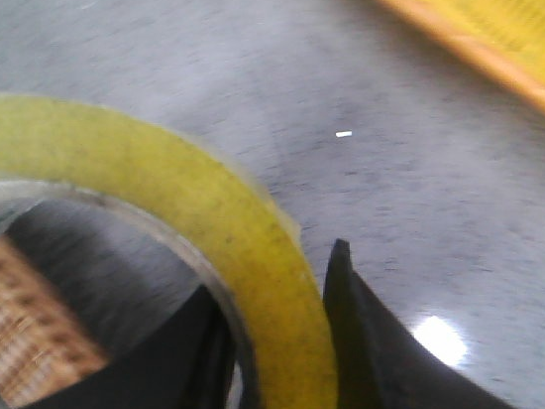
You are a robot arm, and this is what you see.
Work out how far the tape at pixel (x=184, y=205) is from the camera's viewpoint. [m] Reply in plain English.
0.088 m.
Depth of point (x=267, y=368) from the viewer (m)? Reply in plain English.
Looks like 0.092 m.
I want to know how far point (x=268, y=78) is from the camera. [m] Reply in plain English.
Close to 0.288 m.
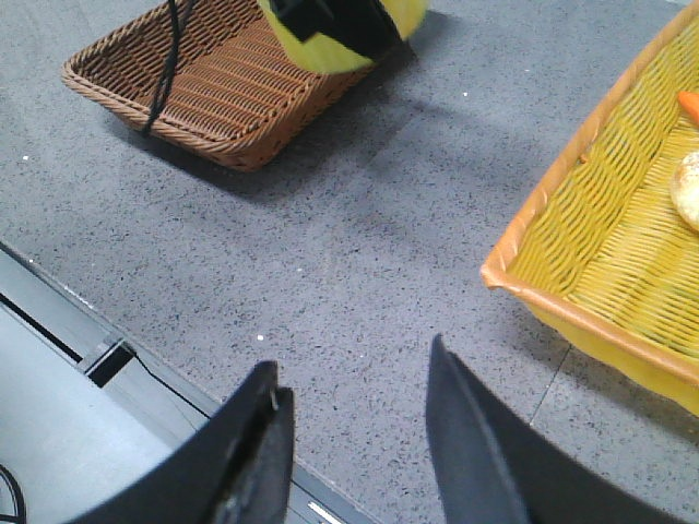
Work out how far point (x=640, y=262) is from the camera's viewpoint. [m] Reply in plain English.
0.367 m.
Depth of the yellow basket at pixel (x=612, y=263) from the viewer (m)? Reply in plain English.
Looks like 0.369 m.
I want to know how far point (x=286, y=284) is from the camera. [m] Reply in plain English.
Close to 0.404 m.
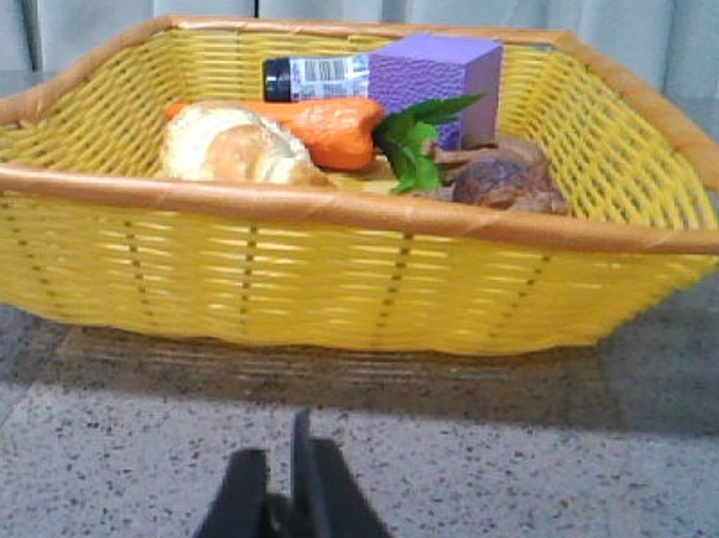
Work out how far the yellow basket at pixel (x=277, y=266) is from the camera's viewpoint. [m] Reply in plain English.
0.266 m.
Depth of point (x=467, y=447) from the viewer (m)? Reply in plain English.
Looks like 0.284 m.
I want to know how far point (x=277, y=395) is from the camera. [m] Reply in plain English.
Close to 0.304 m.
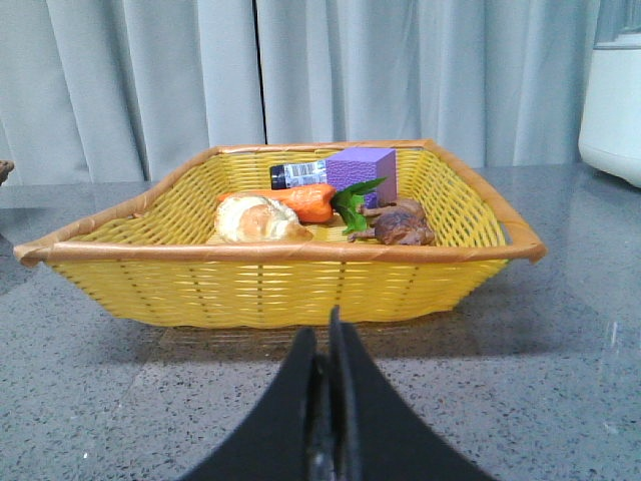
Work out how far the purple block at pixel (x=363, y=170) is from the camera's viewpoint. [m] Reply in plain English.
0.515 m.
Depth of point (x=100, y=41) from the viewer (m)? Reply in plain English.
Looks like 0.711 m.
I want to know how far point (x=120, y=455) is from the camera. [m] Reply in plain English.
Close to 0.238 m.
